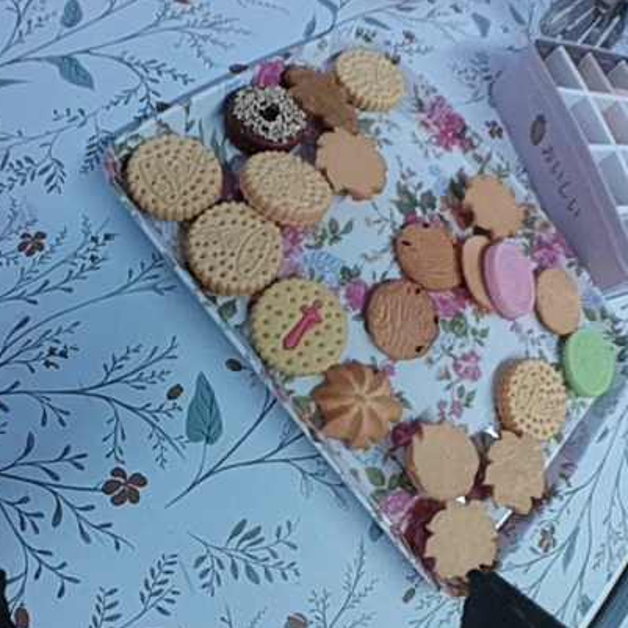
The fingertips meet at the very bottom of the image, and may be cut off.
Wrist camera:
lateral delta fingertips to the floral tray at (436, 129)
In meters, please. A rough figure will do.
Right by 0.13m
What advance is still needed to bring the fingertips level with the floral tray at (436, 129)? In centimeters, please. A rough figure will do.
27cm
